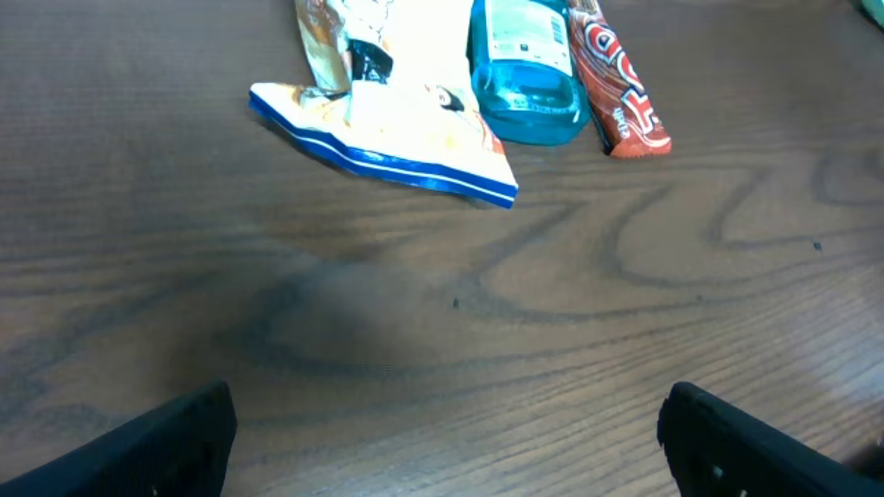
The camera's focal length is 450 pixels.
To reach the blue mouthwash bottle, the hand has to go right.
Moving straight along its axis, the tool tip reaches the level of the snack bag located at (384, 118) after 6.1 in.
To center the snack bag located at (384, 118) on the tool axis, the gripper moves 1.2 in to the left and 1.3 in up.
